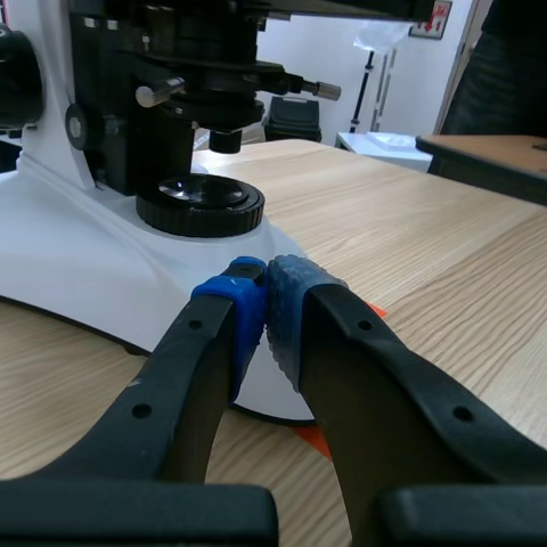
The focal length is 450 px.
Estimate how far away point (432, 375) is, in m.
0.084
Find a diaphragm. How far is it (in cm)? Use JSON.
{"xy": [215, 105], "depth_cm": 19.1}
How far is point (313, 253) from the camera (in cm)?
37.8
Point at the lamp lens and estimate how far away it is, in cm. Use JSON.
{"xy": [199, 199], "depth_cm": 20.9}
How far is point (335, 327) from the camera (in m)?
0.104
